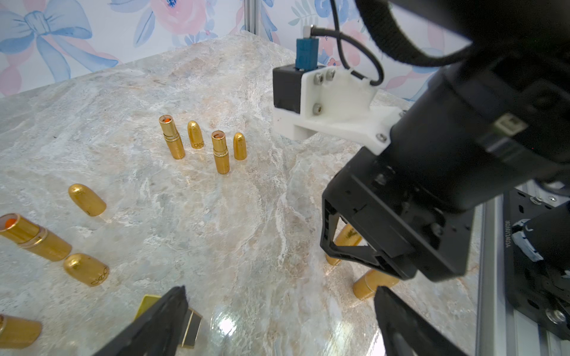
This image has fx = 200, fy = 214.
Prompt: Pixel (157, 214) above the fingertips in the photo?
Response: yep

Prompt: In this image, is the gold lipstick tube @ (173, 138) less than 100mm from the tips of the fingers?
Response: nope

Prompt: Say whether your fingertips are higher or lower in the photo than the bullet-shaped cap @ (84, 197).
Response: lower

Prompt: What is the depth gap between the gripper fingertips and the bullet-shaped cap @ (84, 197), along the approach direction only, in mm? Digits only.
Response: 121

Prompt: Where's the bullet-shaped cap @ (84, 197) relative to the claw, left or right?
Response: left

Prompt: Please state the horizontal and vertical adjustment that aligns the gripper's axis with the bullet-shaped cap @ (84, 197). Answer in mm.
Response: left by 211, down by 24

